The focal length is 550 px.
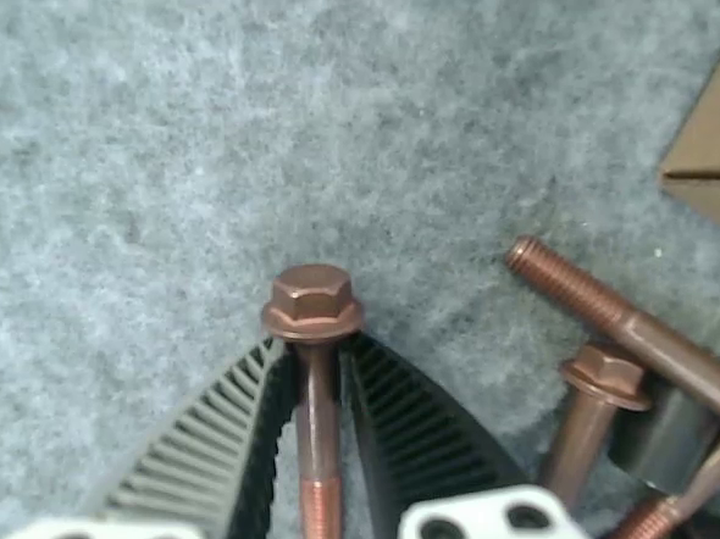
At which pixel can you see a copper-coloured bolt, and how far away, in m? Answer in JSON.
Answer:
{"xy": [313, 304], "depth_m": 0.108}

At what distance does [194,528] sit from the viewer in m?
0.072

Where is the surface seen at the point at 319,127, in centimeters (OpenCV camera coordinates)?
(-0.9, -3.1, 12.1)

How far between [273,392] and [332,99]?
63 millimetres

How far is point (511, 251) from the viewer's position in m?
0.126

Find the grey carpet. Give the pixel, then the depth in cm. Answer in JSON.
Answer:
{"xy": [154, 133], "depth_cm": 11.8}

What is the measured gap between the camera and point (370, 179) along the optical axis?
124 millimetres

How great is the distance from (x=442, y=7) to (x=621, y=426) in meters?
0.103

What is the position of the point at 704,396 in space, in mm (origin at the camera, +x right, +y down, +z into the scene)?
(73, 27, 118)

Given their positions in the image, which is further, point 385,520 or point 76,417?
point 76,417

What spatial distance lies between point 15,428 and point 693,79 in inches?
6.93

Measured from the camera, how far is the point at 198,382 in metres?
0.128

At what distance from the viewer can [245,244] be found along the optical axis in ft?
0.405

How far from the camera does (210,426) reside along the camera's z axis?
9.7cm

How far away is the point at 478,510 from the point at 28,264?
105mm

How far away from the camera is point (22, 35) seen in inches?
4.48

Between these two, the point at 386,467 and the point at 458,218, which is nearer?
the point at 386,467

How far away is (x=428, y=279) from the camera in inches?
5.08
